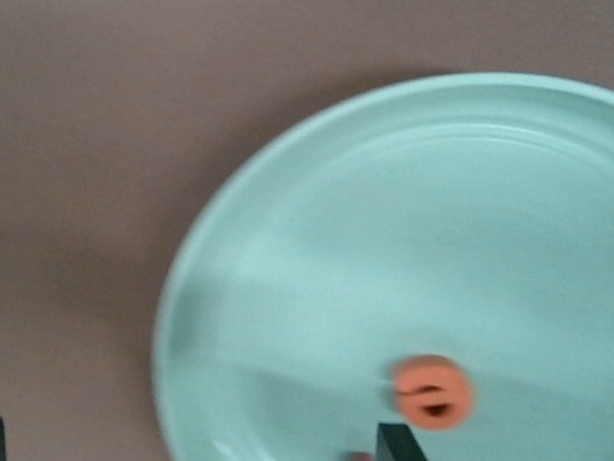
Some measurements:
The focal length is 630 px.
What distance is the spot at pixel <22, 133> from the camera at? 21.4 centimetres
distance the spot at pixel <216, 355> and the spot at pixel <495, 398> 9.8 centimetres
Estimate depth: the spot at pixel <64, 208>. 22.1 centimetres
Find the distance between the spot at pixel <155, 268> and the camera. 22.6 centimetres
